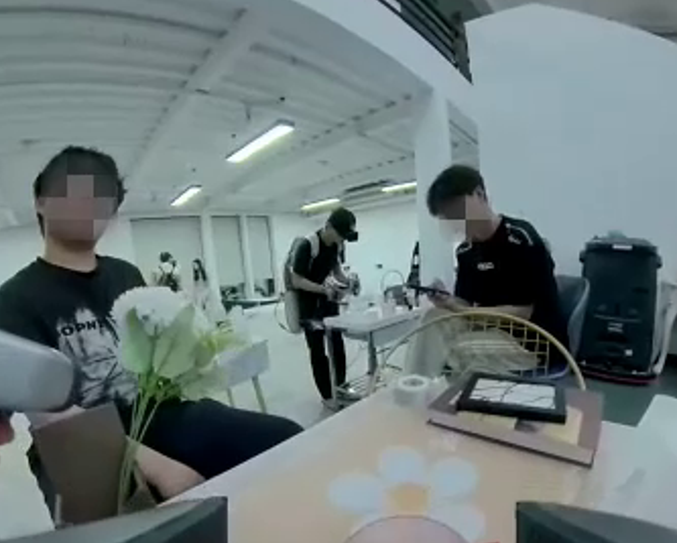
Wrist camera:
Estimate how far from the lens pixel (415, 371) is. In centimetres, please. 105.4
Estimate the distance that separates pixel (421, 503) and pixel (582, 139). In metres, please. 3.262
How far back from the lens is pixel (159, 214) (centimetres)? 478.4
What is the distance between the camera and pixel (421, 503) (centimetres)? 24.7
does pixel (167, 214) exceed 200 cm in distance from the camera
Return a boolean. true
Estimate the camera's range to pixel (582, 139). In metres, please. 2.286
